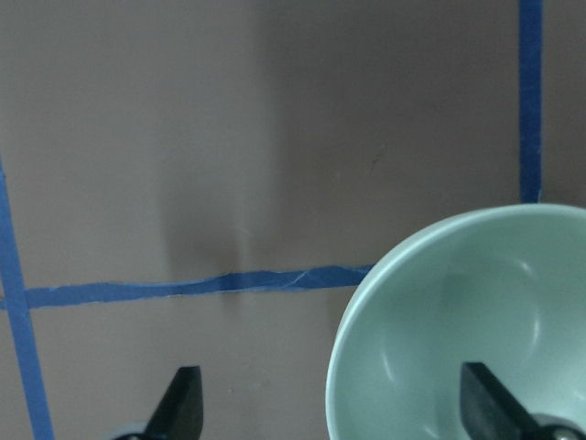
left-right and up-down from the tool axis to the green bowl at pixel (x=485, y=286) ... Right 0.071 m; up 0.026 m
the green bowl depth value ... 0.186 m
